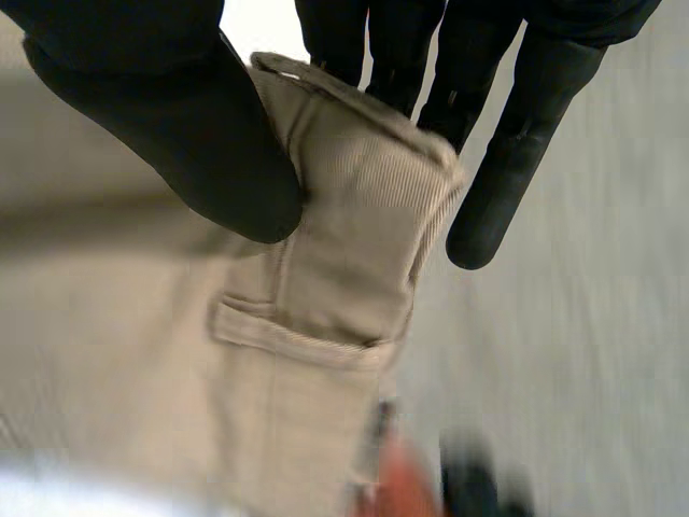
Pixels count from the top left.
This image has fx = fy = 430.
Please report the distance between the lens and the spot at pixel (674, 171).
A) 10in
B) 5in
C) 2in
D) 20in
D) 20in
Estimate depth: the spot at pixel (622, 238).
A) 2in
B) 10in
C) 5in
D) 21in
D) 21in
How far back from the lens is the spot at pixel (669, 147)?
A) 11in
B) 20in
B) 20in
Based on this photo, what's the distance between the spot at pixel (669, 147) and the spot at pixel (622, 238)?
A) 1in
B) 5in
C) 2in
D) 9in
B) 5in
How far is the spot at pixel (462, 391) from the spot at pixel (578, 367)?
A) 4in
B) 6in
B) 6in
Tell me how far it is between the spot at pixel (674, 171) and the spot at pixel (411, 374).
A) 17in
B) 5in
C) 9in
A) 17in
